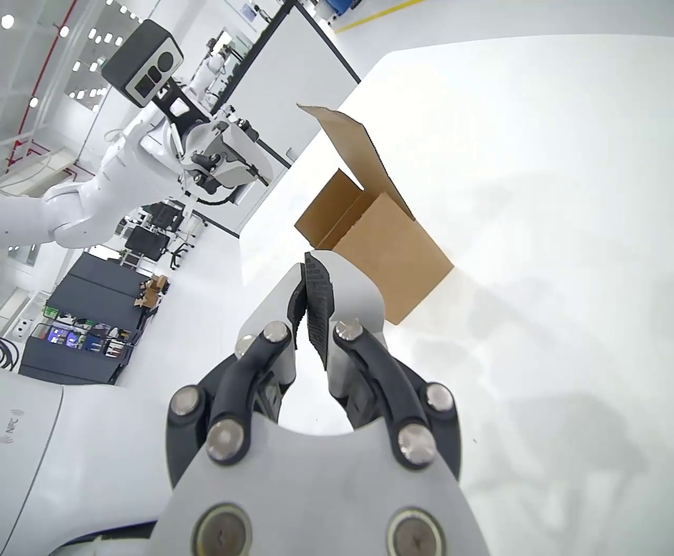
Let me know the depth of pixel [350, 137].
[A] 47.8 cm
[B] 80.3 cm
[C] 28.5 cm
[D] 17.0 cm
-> D
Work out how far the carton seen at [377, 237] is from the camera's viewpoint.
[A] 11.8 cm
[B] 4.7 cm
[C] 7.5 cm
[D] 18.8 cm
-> D
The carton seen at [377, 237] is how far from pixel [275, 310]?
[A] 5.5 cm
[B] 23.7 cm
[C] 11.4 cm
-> C
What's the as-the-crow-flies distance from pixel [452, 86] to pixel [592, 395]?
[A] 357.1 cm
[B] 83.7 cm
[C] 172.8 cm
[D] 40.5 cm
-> D
